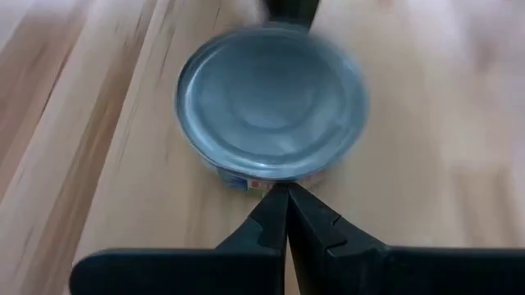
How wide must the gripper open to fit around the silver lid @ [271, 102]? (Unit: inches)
3.7in.

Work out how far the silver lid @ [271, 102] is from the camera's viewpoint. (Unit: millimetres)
132mm.

